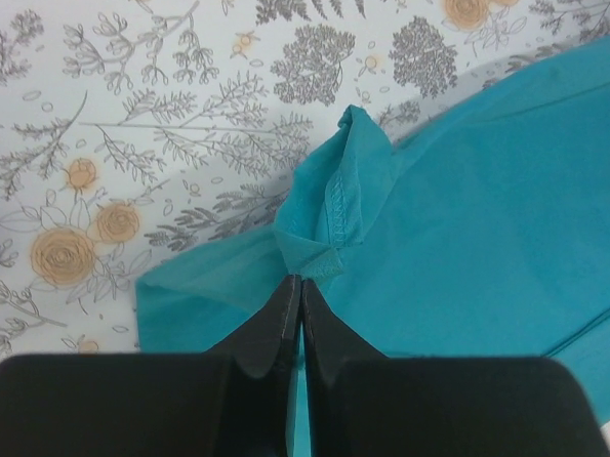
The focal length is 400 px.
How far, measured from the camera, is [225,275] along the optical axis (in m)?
0.266

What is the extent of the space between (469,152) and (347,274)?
14.1cm

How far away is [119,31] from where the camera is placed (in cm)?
27.0

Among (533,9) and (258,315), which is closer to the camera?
(258,315)

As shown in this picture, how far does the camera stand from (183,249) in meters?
0.280

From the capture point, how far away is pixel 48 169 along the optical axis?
26.1 centimetres

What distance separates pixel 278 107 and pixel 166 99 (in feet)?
0.255

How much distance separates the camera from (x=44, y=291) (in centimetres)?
26.1

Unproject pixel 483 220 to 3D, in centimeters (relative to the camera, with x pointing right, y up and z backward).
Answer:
(14.7, 0.6, -33.2)

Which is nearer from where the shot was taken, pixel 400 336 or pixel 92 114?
pixel 92 114

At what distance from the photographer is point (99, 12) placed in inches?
10.54

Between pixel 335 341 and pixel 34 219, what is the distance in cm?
25.5

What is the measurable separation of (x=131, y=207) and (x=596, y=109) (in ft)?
1.288

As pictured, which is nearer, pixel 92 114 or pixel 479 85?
pixel 92 114

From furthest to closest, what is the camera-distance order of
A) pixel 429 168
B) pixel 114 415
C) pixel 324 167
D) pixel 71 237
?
pixel 429 168
pixel 71 237
pixel 324 167
pixel 114 415

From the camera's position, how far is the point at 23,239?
0.258 m

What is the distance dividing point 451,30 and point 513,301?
9.00 inches

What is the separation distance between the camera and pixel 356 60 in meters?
0.307

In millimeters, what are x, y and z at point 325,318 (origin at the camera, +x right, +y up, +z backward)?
(5, -23, -101)

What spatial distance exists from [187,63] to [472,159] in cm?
23.0

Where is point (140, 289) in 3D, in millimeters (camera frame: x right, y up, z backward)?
(-112, -42, -272)

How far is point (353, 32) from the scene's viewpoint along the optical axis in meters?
0.307

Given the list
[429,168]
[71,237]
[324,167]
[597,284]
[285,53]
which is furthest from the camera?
[597,284]
